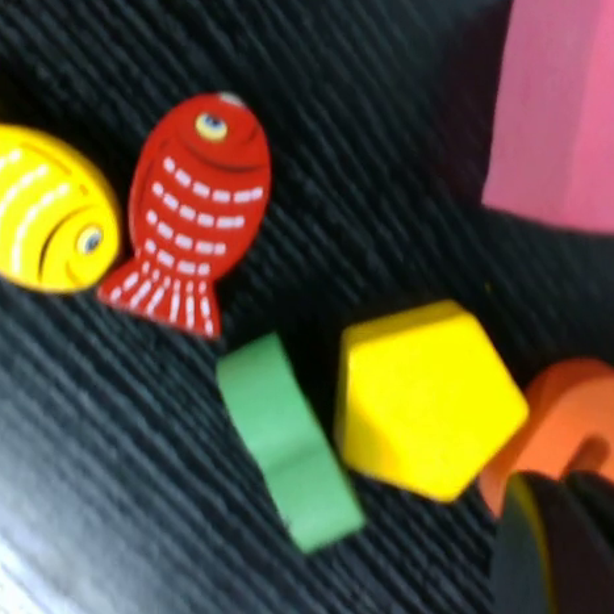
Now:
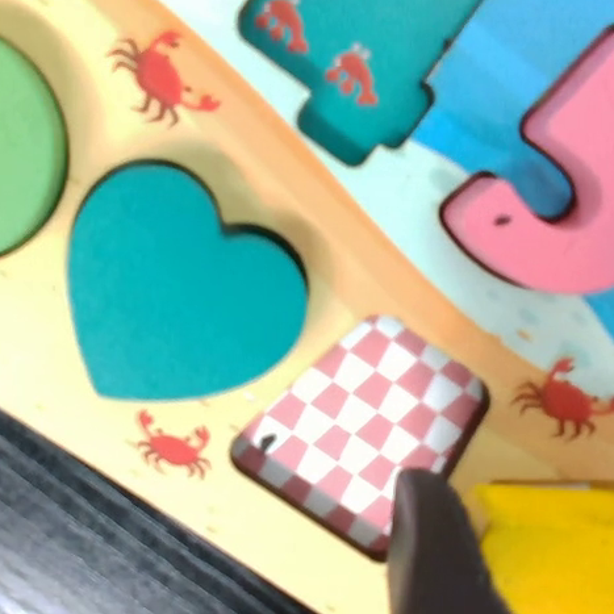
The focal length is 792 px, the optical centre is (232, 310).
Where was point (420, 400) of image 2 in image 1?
out of view
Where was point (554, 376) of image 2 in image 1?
out of view
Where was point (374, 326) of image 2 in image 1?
out of view
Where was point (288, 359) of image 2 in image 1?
out of view
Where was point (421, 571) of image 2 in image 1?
on the gripper
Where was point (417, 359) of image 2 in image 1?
out of view
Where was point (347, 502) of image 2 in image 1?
out of view
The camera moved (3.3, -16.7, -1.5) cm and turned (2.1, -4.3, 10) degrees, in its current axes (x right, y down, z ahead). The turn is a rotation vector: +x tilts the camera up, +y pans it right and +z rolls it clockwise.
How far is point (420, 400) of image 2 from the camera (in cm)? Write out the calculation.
Same point in image 1: out of view, so can't triangulate
Estimated depth ≈ 12.6 cm
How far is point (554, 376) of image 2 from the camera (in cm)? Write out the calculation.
Same point in image 1: out of view, so can't triangulate
Estimated depth ≈ 12.3 cm
